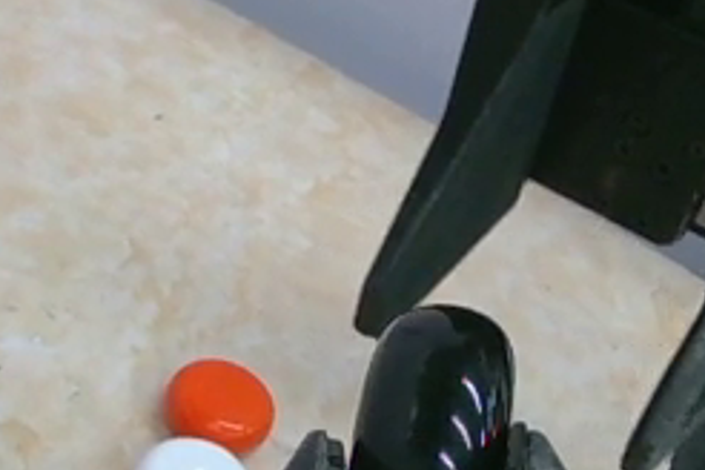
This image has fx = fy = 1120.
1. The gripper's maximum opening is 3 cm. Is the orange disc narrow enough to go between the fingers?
No
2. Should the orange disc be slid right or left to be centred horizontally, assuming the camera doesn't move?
Right
